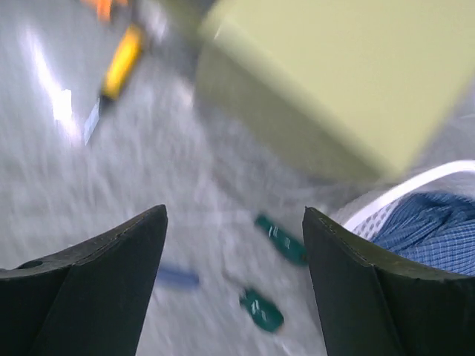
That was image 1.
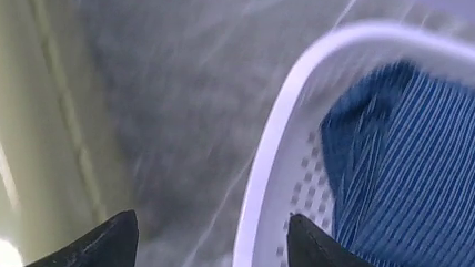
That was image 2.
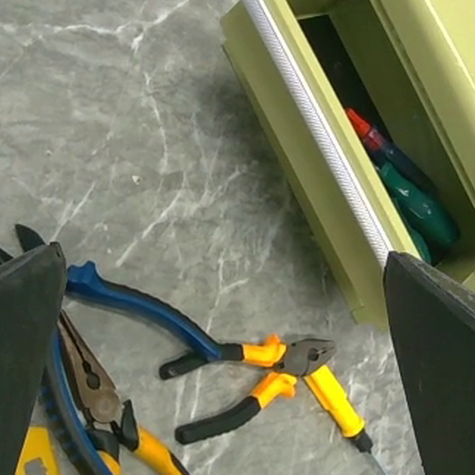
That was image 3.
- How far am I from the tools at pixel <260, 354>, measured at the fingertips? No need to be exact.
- Around 26 cm
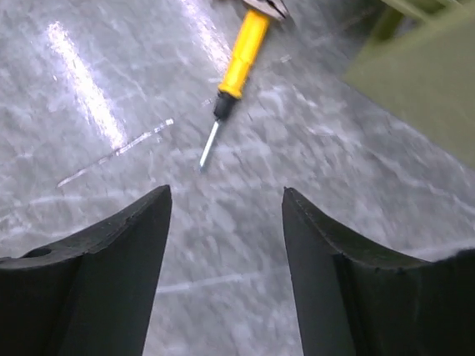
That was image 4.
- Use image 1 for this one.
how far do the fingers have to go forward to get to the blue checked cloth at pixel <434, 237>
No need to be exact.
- Around 9 cm
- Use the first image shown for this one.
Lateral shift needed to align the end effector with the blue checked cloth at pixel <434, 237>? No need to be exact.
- Right 23 cm
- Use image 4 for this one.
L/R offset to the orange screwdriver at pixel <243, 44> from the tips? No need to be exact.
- Right 1 cm
